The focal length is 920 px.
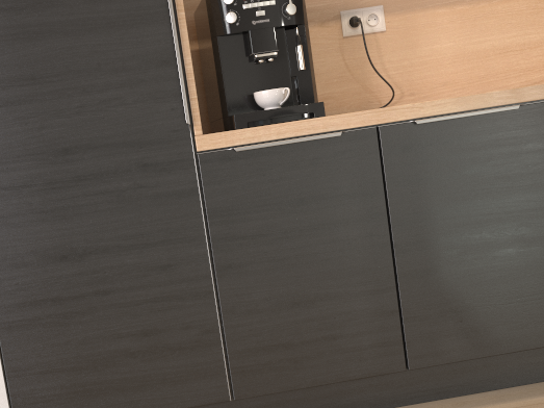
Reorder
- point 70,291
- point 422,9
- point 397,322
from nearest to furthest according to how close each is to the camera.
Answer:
point 70,291 < point 397,322 < point 422,9

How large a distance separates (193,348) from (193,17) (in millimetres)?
1142

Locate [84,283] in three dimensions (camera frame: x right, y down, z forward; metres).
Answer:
(-0.50, 0.21, 2.44)

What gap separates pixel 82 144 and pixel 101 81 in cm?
17

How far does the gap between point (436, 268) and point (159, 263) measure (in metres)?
0.77

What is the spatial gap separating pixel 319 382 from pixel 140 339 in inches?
20.2

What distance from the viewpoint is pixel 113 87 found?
7.98 feet

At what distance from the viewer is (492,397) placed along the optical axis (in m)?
2.64

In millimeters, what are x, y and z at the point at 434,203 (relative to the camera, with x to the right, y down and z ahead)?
(445, 1, 2595)

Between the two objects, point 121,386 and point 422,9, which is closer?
point 121,386

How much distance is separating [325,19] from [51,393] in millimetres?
1521

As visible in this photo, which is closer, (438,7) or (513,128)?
(513,128)

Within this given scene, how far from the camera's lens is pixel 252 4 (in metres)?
2.59

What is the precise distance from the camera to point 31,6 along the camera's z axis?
239 cm

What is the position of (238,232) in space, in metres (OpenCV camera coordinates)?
(-0.09, 0.08, 2.51)

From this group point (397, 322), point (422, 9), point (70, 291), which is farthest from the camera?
point (422, 9)

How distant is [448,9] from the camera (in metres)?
3.19

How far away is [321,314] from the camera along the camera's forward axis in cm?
256

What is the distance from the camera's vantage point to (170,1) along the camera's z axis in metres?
2.43

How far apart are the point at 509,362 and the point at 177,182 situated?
110 cm

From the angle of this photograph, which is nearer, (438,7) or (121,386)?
(121,386)

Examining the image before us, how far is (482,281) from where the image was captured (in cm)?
263

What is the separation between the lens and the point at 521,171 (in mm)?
2633
